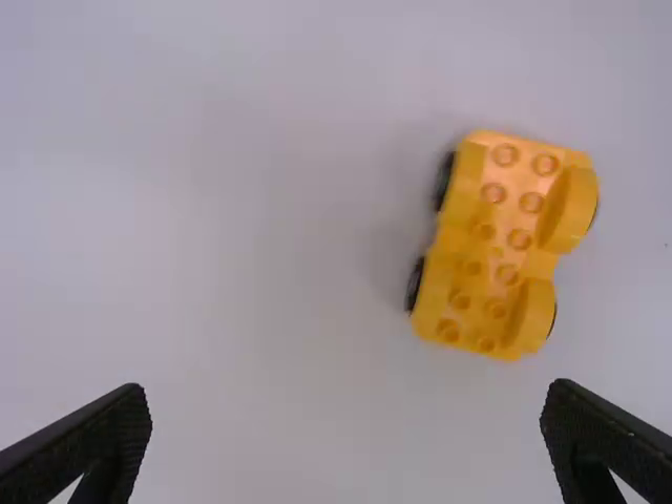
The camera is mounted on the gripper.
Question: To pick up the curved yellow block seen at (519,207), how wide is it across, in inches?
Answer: Roughly 2 inches

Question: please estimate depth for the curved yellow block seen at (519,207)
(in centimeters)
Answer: Roughly 16 centimeters

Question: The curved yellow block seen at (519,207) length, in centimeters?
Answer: Roughly 9 centimeters

